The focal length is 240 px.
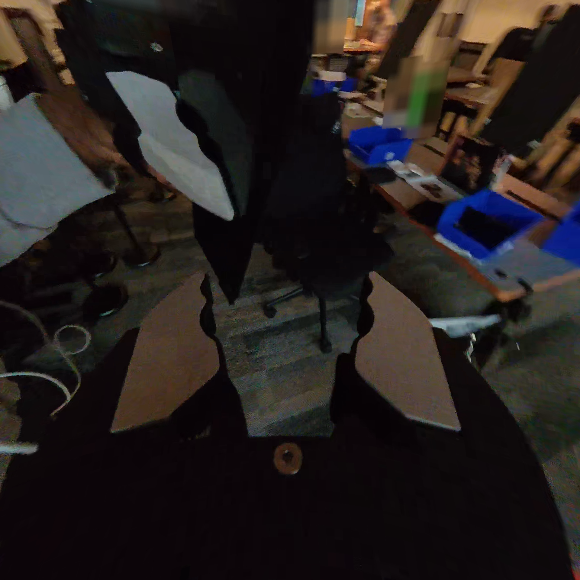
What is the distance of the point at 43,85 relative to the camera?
1.02m

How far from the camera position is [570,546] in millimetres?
883

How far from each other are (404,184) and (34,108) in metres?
1.34

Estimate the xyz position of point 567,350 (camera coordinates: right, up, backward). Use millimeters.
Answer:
(1591, -348, -1396)

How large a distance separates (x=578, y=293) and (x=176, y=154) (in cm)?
257.4

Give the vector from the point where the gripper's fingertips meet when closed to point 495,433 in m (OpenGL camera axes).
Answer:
(0.050, -0.044, 0.086)

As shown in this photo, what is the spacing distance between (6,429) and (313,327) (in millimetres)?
1204

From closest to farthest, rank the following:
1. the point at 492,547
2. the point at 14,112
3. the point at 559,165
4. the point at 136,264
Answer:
the point at 492,547 < the point at 14,112 < the point at 136,264 < the point at 559,165

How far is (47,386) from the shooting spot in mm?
811

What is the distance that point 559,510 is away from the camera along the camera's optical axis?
94.7 centimetres

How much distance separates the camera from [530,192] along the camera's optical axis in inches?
47.26

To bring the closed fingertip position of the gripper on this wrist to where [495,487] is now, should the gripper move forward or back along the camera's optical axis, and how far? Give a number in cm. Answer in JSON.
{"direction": "back", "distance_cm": 9.4}

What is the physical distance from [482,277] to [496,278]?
0.128 feet

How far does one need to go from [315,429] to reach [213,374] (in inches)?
47.53

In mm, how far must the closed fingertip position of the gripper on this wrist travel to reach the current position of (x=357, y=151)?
1501

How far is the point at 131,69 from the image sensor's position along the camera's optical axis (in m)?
0.13

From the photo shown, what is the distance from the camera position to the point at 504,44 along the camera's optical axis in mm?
3204

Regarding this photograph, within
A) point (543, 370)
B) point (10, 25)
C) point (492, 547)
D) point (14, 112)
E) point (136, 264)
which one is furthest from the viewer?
point (136, 264)

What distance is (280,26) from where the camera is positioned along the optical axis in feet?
0.22

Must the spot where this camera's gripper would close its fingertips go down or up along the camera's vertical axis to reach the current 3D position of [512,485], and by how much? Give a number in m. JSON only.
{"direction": "down", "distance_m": 0.050}

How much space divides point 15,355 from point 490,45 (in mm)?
7251

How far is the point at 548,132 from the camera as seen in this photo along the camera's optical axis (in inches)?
37.89

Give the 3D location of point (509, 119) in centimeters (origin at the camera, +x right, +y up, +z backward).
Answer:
(96.4, 74.8, -106.9)

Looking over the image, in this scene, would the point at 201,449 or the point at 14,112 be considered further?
the point at 14,112

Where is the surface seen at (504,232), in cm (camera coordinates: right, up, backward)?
(77.3, 20.7, -87.6)

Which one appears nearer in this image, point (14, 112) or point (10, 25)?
point (14, 112)

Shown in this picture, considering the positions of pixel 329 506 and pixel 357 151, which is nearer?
pixel 329 506
